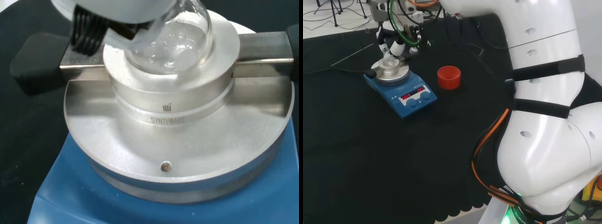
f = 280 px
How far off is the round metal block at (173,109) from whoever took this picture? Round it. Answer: I'd estimate 6 inches.
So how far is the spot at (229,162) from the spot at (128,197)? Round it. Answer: I'd say 3 inches.
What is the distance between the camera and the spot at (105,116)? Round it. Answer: Depth: 7 inches.
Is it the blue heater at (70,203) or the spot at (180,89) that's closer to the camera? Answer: That's the spot at (180,89).
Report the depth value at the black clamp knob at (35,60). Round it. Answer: Looks like 7 inches.
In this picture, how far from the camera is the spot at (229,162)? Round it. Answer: 6 inches, roughly.
